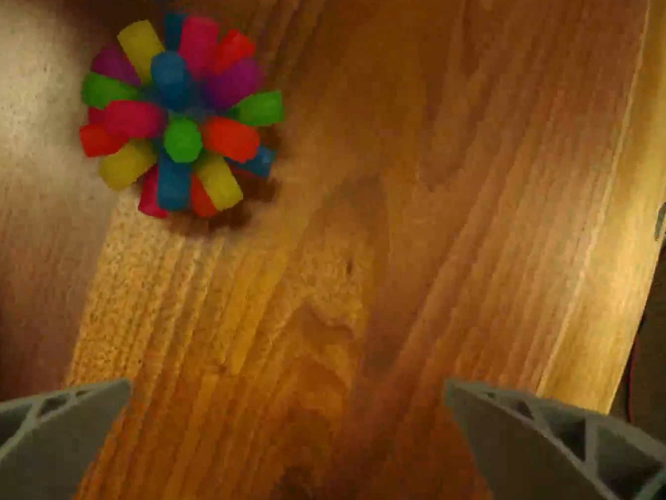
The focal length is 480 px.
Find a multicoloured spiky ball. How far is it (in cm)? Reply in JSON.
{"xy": [177, 111], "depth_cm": 15.7}
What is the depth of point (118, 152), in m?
0.159
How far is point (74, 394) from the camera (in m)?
0.093
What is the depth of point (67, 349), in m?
0.210
